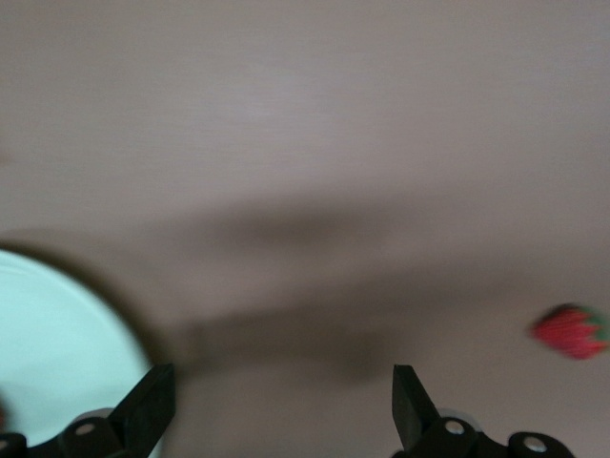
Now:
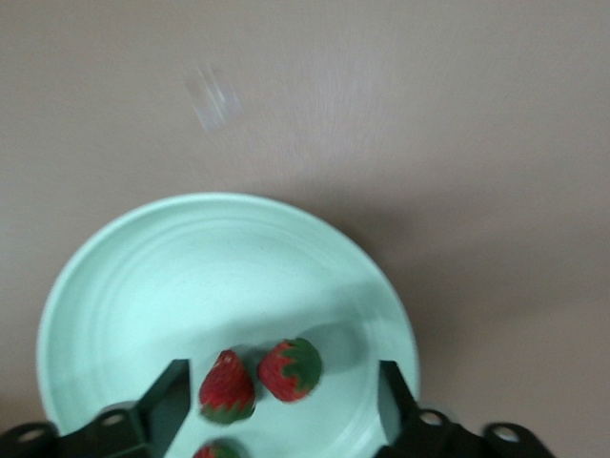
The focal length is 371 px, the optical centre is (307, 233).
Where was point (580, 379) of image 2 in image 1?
[329, 427]
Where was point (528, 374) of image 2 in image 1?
[285, 422]
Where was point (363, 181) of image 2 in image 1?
[137, 241]
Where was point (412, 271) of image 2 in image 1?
[181, 325]
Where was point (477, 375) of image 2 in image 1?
[241, 420]
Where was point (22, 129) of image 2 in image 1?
out of view
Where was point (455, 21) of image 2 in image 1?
[222, 110]
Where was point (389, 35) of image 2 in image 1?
[163, 114]
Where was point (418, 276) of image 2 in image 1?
[187, 330]
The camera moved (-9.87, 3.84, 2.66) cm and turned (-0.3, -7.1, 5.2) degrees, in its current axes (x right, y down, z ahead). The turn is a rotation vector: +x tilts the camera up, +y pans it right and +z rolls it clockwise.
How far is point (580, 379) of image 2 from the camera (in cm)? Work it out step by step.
In image 1: (329, 427)
Lens distortion: small
Corrected for the turn = (329, 427) rotated by (0.3, 7.1, -5.2) degrees = (393, 423)
Disparity in x = 393 - 580 = -187 px
Pixels from centre = 393 - 307 = 86 px
Depth = (focal length * move right - pixels from centre * move ahead) / disparity = (371 * (-9.87) - 86 * 2.66) / (-187) = (-3661.77 - 228.76) / (-187) = -3890.53 / (-187) = 20.8 cm
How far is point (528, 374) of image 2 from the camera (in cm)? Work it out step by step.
In image 1: (285, 422)
Lens distortion: small
Corrected for the turn = (285, 422) rotated by (0.3, 7.1, -5.2) degrees = (348, 419)
Disparity in x = 348 - 528 = -180 px
Pixels from centre = 348 - 307 = 41 px
Depth = (focal length * move right - pixels from centre * move ahead) / disparity = (371 * (-9.87) - 41 * 2.66) / (-180) = (-3661.77 - 109.06) / (-180) = -3770.83 / (-180) = 20.9 cm
